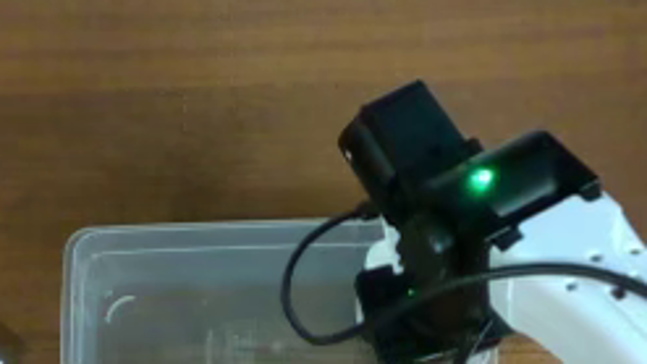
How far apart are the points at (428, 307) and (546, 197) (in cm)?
15.3
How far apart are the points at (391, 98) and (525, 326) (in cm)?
15.7
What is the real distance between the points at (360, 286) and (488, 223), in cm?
20.0
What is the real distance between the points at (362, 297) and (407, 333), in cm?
3.6
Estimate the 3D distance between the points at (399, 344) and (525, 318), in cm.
18.0
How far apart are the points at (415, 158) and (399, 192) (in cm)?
2.6
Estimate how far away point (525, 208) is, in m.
0.562
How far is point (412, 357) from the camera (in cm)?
74.1
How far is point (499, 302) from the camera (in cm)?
58.3
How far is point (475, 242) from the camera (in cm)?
56.7
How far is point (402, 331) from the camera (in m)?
0.745
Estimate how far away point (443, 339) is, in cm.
73.6
